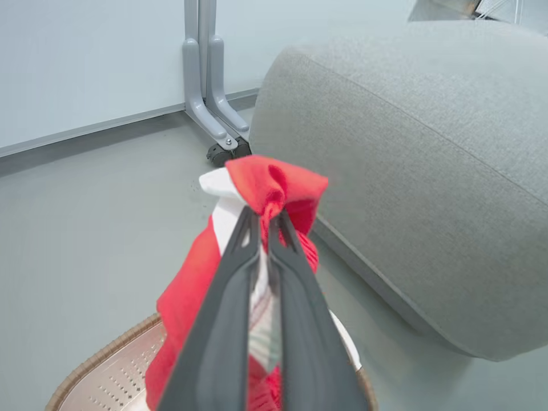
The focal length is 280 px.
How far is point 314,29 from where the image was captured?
2.690ft

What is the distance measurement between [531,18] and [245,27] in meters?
3.858

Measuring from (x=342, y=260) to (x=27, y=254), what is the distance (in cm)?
58.0

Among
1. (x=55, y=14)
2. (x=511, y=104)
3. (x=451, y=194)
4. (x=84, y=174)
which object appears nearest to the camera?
(x=451, y=194)

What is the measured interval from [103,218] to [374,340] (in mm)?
547

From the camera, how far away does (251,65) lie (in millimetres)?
767

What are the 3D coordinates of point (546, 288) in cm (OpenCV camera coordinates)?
(28.3, 8.6, 29.6)

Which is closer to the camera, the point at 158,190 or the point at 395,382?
the point at 395,382

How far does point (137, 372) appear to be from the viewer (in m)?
0.321

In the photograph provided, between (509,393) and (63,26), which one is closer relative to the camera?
(63,26)

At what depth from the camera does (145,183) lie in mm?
601

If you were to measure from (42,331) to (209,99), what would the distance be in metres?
0.606

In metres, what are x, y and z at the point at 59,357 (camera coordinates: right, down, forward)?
(-0.306, 0.218, 0.374)

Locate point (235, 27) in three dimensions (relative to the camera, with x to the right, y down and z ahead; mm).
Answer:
(-93, -434, 656)

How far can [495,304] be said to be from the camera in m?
0.332

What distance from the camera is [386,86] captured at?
1.218 ft

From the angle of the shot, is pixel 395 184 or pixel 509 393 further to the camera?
pixel 509 393

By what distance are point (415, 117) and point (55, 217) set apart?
62.8 cm

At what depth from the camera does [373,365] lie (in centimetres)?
46.6

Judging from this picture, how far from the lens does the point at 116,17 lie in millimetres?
482

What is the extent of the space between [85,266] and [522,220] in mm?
612

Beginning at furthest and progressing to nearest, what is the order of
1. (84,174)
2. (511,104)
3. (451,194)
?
(84,174), (511,104), (451,194)

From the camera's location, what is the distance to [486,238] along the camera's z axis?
0.315 m
